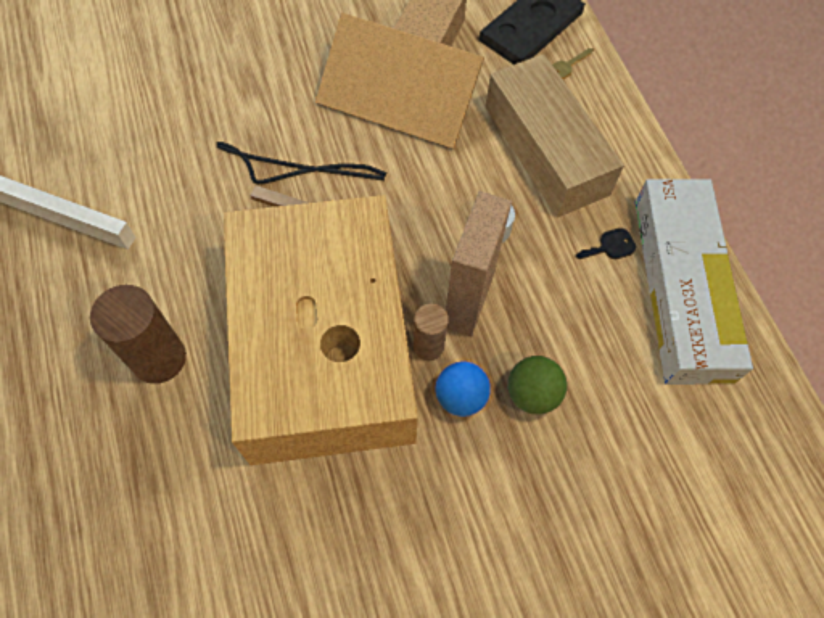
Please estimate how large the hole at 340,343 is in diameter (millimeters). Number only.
27
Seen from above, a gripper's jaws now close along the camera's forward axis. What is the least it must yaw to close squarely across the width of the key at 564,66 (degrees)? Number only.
38
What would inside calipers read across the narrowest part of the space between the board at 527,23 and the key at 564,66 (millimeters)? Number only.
20
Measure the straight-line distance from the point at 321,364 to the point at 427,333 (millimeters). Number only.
78
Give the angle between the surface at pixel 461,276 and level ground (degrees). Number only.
90
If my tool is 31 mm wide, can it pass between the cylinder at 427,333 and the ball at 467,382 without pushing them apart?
No
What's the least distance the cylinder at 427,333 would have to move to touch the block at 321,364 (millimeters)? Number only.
8
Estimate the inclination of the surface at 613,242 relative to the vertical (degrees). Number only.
89
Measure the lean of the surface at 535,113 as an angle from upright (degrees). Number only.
90
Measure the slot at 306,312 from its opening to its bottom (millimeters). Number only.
5
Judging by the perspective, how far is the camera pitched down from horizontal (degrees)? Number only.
65
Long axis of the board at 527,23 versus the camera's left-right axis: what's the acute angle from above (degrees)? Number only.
47
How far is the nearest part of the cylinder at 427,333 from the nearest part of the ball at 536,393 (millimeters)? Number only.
53
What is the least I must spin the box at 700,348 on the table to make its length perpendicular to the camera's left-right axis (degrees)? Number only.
3
